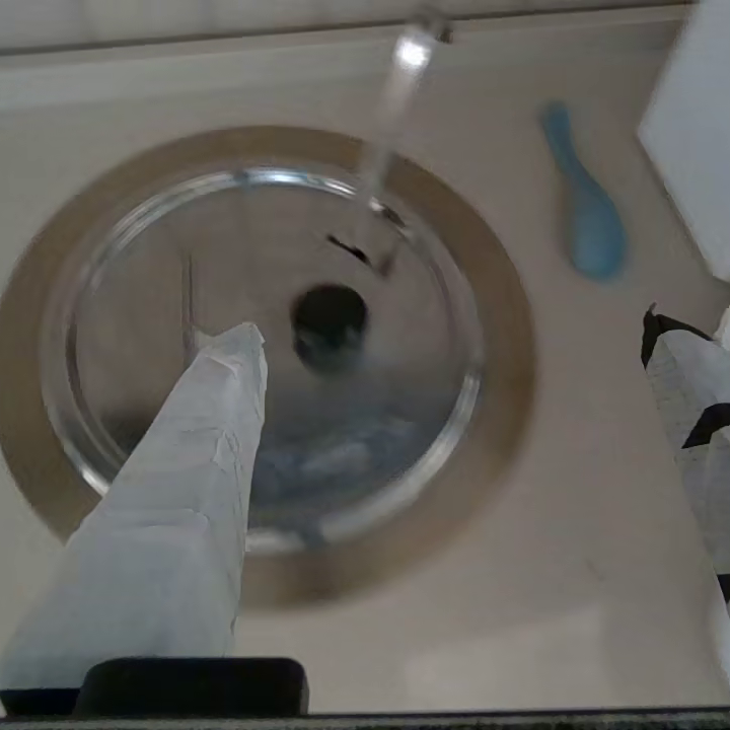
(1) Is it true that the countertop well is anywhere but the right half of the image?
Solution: No
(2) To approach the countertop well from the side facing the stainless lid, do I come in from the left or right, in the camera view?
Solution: Left
